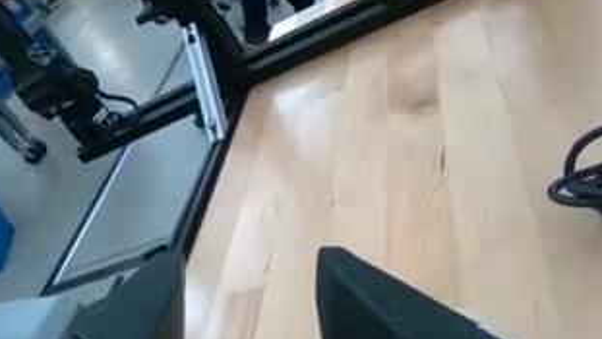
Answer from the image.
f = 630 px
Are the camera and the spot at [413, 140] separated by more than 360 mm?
yes
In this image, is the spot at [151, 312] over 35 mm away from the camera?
yes
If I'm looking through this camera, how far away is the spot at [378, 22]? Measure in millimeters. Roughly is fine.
738 mm
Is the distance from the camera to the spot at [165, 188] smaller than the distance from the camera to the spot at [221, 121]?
no
